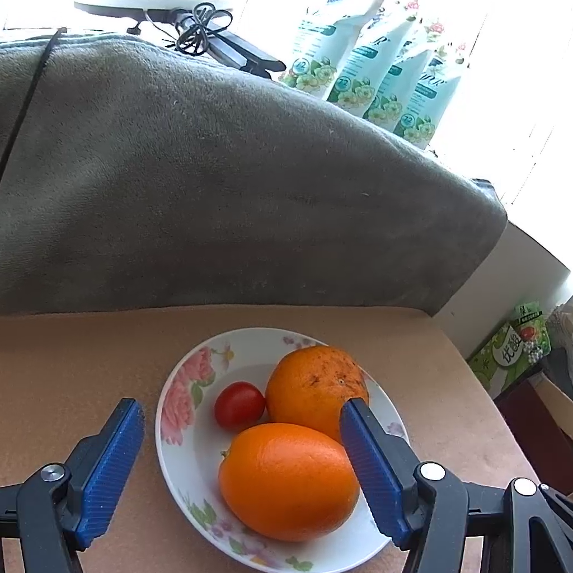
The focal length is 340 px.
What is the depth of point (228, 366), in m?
0.238
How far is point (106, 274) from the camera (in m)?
0.205
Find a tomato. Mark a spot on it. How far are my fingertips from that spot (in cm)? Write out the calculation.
Where the fingertips would meet: pixel (242, 403), depth ≈ 13.1 cm
Tomato: pixel (241, 402), depth ≈ 20.7 cm
Ahead = object depth − fingertip depth = 20.7 − 13.1 = 7.6 cm
Right of the fingertips ≈ -0.1 cm
Down from the fingertips ≈ 2.0 cm
Distance = √(ahead² + right² + down²) = √(7.6² + (-0.1)² + 2.0²) = 7.9 cm
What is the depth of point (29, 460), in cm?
15.7
